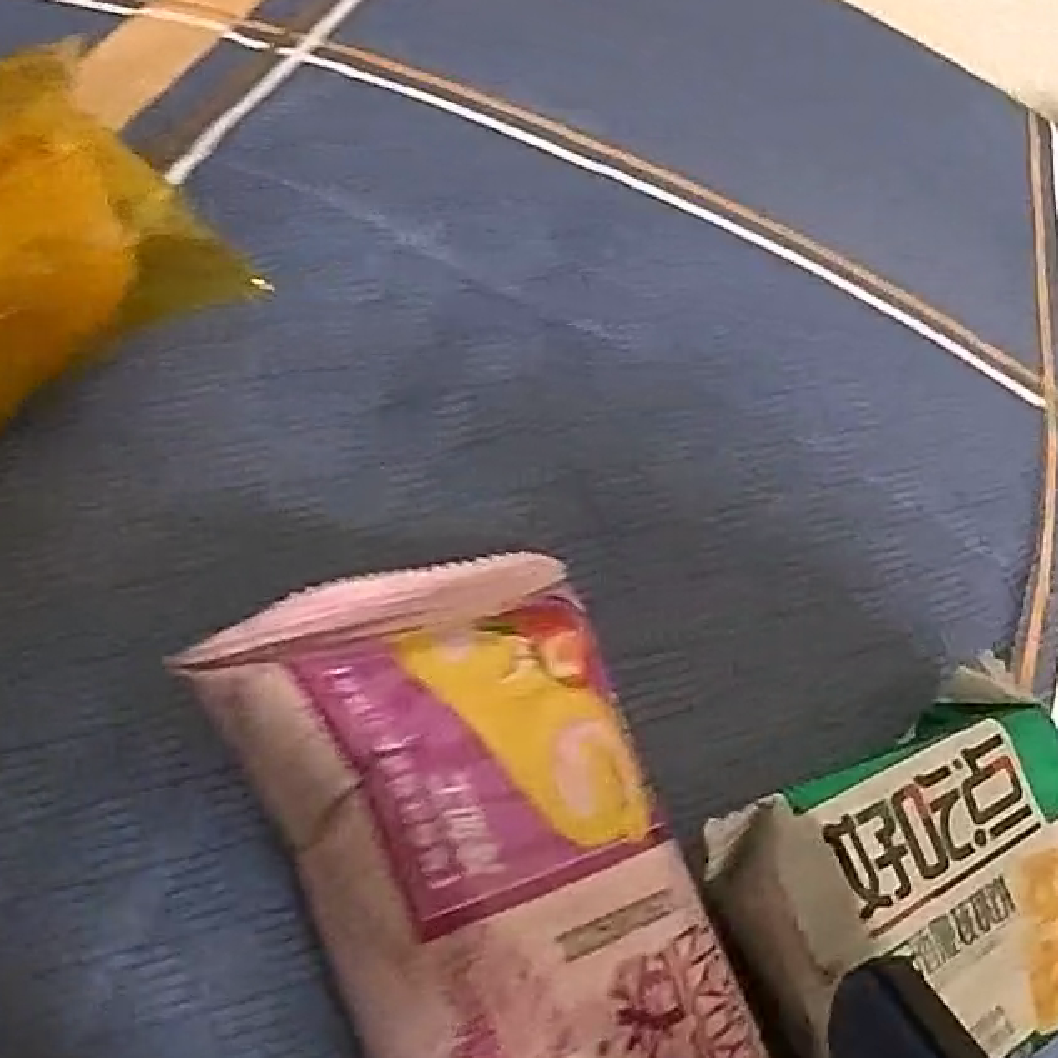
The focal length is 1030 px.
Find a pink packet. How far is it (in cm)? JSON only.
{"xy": [523, 962], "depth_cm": 10.8}
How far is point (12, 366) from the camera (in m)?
0.146
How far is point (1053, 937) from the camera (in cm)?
12.9
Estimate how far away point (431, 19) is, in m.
0.217
